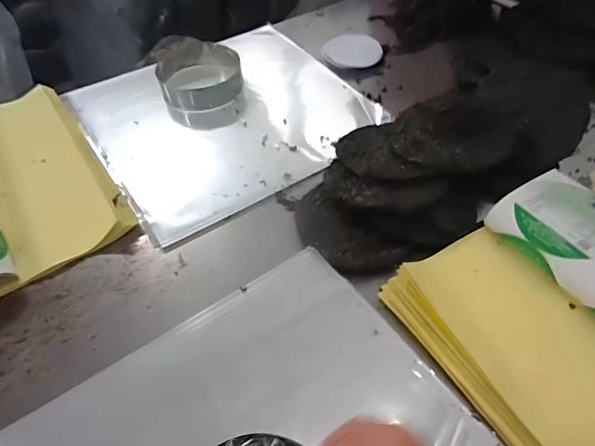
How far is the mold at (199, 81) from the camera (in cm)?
95.0
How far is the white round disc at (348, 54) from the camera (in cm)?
103.0
